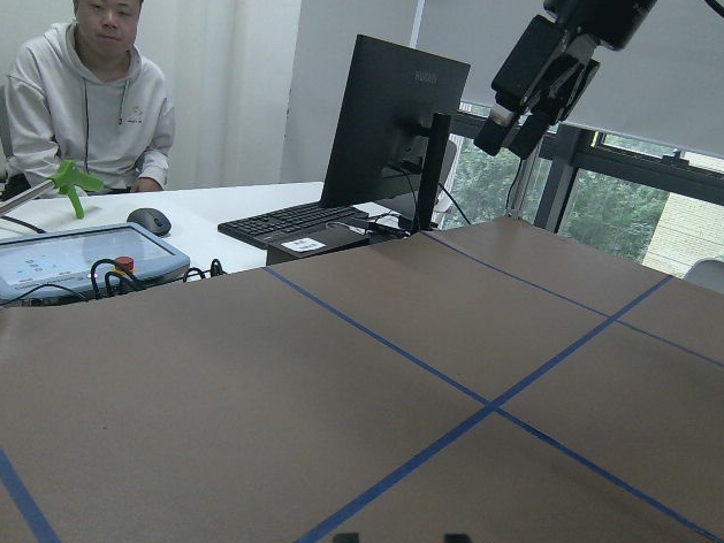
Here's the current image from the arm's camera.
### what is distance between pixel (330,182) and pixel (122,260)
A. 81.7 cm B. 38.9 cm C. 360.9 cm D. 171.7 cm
B

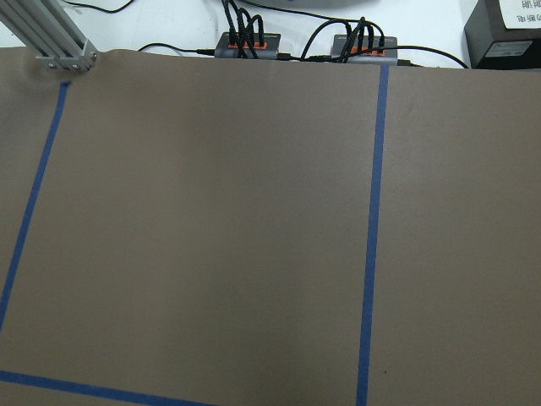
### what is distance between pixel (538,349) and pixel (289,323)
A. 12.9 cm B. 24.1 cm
B

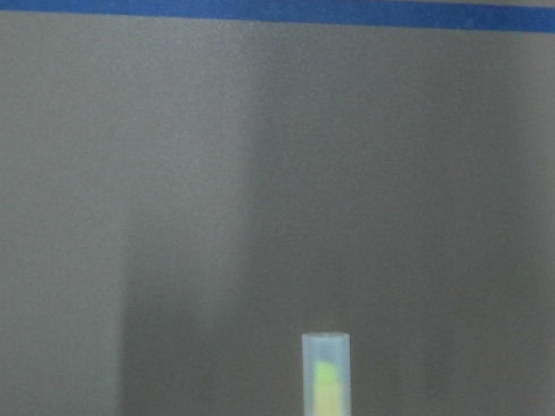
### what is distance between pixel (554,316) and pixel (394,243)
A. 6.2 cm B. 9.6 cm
A

